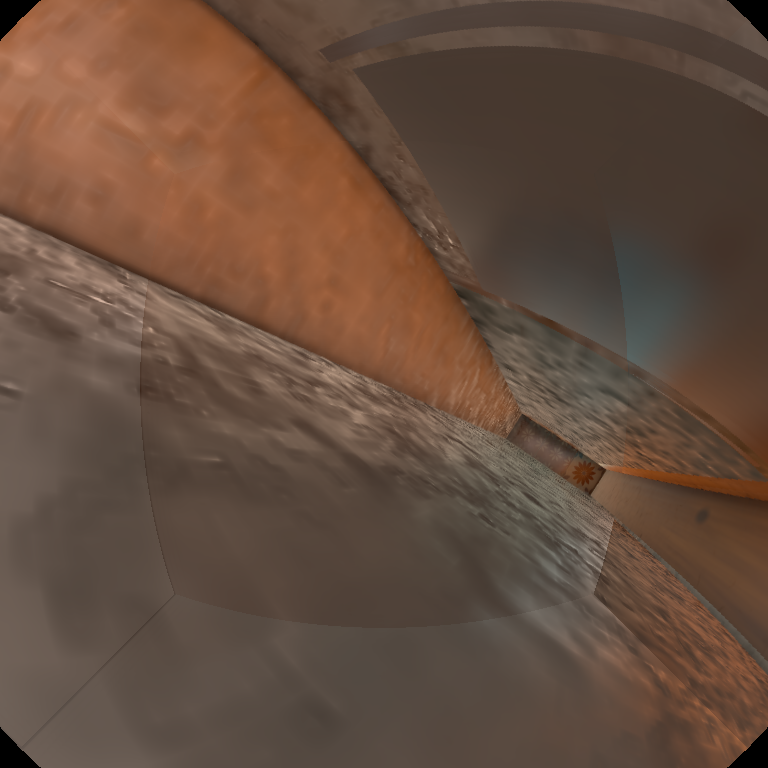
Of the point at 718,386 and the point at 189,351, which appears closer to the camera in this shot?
the point at 189,351

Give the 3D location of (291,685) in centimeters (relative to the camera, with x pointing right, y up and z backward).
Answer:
(-0.8, -2.5, -1.6)

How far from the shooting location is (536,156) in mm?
83

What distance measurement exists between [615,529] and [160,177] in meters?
0.564

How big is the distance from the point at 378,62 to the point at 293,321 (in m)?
0.150

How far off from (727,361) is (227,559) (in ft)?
0.654

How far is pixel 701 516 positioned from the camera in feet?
0.741

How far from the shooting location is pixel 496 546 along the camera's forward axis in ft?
0.233

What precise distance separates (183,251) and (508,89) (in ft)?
0.480

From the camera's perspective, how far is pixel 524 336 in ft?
0.977

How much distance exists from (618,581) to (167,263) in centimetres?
25.2

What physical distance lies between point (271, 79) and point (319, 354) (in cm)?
17.7

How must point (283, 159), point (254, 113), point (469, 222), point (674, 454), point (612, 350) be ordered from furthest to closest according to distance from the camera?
point (674, 454) > point (612, 350) > point (469, 222) > point (283, 159) > point (254, 113)

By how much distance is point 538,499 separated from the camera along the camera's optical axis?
0.187 m

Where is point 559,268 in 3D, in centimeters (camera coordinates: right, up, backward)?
(9.8, 6.4, -14.5)

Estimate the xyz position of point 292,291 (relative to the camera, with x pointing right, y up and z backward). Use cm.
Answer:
(-5.4, 5.5, -17.3)

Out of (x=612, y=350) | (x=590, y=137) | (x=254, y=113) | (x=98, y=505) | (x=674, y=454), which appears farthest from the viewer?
(x=674, y=454)

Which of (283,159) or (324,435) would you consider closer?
(324,435)

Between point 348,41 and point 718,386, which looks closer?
point 348,41

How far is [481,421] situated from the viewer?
67.4 centimetres

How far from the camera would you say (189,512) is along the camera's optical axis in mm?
29

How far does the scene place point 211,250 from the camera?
12.5 centimetres

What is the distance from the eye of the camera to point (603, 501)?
0.729m
